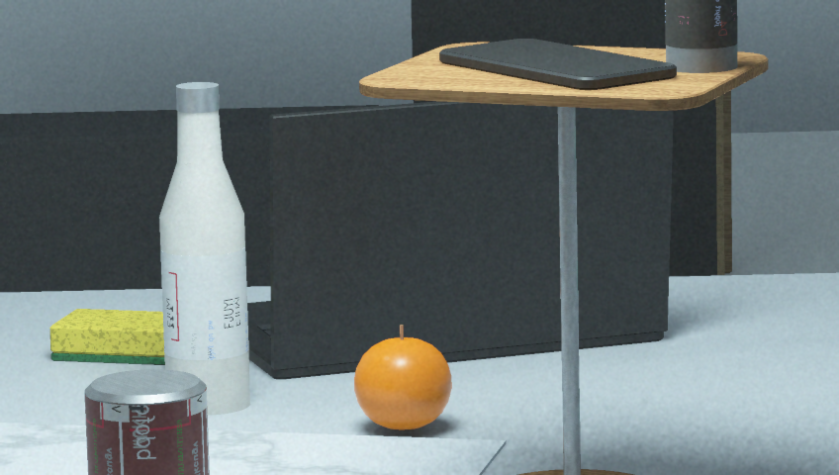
<question>The sponge located at (109, 336) — depth? Use a full sentence.</question>
<answer>The sponge located at (109, 336) sits 9.2 ft from the camera.</answer>
<question>Find the distance between the sponge located at (109, 336) and pixel (612, 168). Use a full sentence.</question>
<answer>The vector from the sponge located at (109, 336) to pixel (612, 168) has a length of 1.3 ft.</answer>
<question>I'd like the distance from the camera to the phone located at (558, 63). Use a full sentence.</question>
<answer>Measured from the camera, the phone located at (558, 63) is 7.6 ft away.</answer>
